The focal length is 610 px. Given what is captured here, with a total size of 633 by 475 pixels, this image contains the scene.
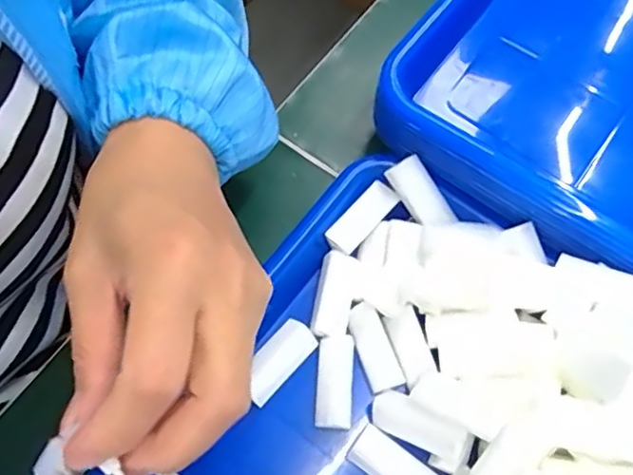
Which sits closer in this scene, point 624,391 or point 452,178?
point 624,391

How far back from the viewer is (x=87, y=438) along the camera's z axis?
0.634 ft

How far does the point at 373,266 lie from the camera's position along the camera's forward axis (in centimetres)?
33.5

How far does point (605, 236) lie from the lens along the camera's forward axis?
29.9 centimetres

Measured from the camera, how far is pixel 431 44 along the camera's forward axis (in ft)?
1.973

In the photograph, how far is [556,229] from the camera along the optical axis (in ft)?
1.032

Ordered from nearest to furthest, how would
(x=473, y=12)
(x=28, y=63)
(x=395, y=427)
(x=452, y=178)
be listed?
1. (x=28, y=63)
2. (x=395, y=427)
3. (x=452, y=178)
4. (x=473, y=12)

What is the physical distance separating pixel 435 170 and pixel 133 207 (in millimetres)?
180

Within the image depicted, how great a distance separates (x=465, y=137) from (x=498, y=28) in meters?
0.281

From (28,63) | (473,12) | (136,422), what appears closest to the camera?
(136,422)

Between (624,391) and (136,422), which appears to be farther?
(624,391)

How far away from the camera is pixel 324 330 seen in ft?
1.060

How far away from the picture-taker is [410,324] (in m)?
0.321

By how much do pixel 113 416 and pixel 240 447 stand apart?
12.9 cm

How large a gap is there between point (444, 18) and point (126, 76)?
39.9cm

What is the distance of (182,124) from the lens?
26.3 centimetres

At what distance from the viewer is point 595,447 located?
0.255 metres

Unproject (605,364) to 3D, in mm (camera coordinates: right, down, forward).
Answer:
(131, 57, 276)

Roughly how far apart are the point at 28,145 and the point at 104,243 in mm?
48

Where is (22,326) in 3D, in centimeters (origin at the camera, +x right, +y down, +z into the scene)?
(-14.5, 4.4, 30.1)

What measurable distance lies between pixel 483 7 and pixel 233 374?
451mm

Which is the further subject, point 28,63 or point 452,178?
point 452,178

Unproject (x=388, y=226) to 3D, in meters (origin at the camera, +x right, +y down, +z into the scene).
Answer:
(0.039, -0.006, 0.335)
